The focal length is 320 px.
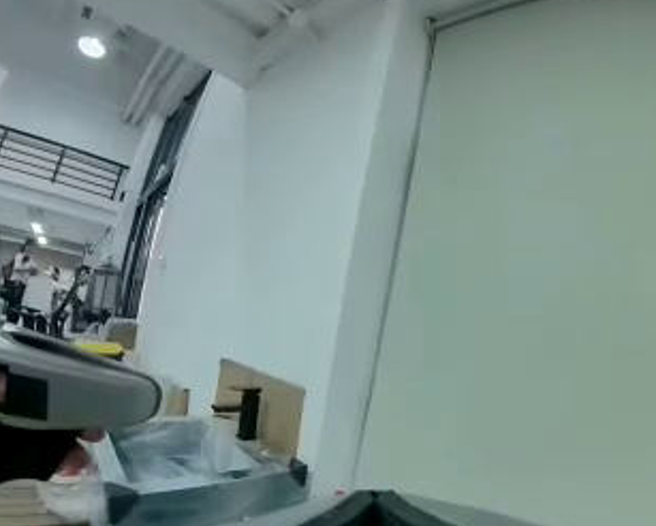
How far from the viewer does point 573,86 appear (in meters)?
0.81

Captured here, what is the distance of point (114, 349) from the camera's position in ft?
7.06

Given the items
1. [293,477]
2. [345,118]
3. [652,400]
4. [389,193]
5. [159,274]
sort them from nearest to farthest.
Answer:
[652,400] < [293,477] < [389,193] < [345,118] < [159,274]

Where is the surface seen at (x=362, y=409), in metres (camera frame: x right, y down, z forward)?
(0.102, 0.461, 0.942)

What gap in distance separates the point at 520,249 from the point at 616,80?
64.2cm

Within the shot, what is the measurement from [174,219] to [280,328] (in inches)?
77.91

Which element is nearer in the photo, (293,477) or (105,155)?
(293,477)

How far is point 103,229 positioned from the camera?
643.2cm

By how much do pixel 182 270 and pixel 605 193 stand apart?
2.22 m

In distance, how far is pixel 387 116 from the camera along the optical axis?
1129mm

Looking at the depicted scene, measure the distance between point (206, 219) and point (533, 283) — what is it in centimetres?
185.9

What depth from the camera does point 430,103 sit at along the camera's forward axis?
1211 mm

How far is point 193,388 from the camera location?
1.54m

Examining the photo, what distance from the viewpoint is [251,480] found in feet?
2.16

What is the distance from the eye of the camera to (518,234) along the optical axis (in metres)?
0.81

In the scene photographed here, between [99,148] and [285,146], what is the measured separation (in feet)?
24.89

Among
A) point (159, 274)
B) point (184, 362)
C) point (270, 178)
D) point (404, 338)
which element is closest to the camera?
point (404, 338)

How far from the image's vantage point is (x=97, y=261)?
5585 mm

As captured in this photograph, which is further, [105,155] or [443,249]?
[105,155]

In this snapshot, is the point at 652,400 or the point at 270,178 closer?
the point at 652,400

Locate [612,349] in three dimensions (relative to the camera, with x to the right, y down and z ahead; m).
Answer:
(0.645, 0.169, 0.549)

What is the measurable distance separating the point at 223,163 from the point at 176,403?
4.890 feet

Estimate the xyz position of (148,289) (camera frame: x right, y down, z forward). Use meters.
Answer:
(-1.579, 0.185, 2.709)
